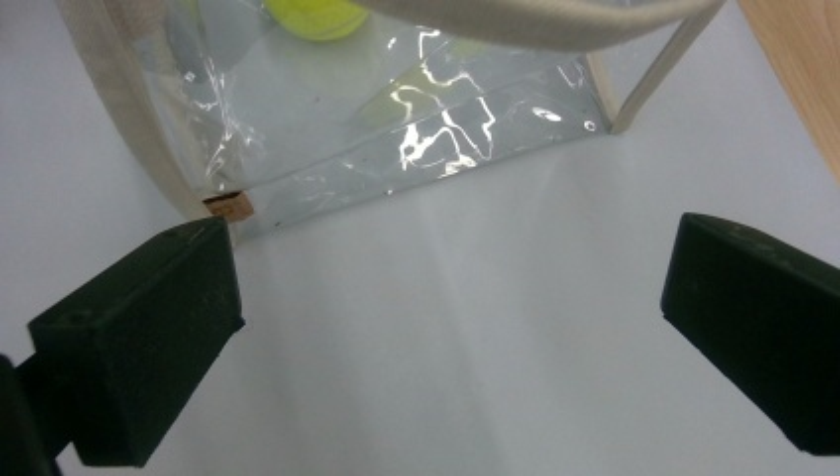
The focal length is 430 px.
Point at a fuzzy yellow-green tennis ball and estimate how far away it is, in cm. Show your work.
Position in the image: (321, 20)
Opposite edges: (278, 20), (363, 20)
Size in the image = 363 - 278 = 85 px
Real size: about 4.8 cm
Depth = focal length * real size / size in the image = 430 * 4.8 / 85 = 24.3 cm
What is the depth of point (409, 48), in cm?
26.6
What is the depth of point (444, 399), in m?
0.237
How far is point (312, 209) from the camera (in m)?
0.249
